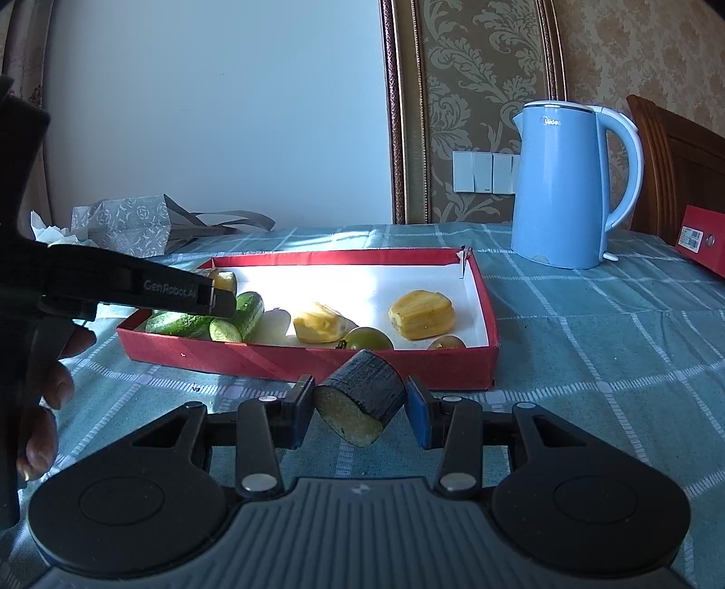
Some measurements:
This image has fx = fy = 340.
Input: Check: the spot at 379,258 nearer than 80 cm to camera? Format: JSON
Output: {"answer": true}
Input: Where in the image can you see a grey patterned bag? Format: JSON
Output: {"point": [132, 222]}
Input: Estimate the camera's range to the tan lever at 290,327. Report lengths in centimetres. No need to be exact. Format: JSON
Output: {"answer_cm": null}
Input: Which of these is closer to the viewer: the red tray at 492,317 or the spot at 434,147? Format: JSON
Output: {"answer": "red tray at 492,317"}
Input: distance camera the spot at 184,383
Report lengths in centimetres. No need to be exact. Format: JSON
Output: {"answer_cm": 23}
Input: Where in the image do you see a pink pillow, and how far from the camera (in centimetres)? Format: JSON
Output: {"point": null, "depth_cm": null}
